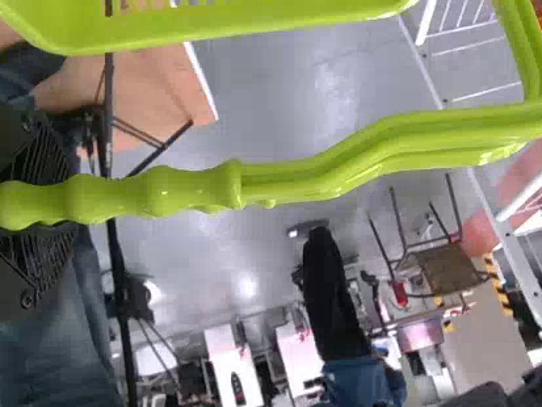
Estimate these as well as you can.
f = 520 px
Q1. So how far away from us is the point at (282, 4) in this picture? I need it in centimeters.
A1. 36.1

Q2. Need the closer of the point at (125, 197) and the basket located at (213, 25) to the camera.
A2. point at (125, 197)

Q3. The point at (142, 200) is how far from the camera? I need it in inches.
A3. 5.4

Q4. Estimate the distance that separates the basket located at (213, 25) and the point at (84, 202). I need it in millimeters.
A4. 256

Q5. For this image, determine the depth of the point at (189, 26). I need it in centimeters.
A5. 35.8

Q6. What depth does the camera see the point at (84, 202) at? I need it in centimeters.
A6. 13.4

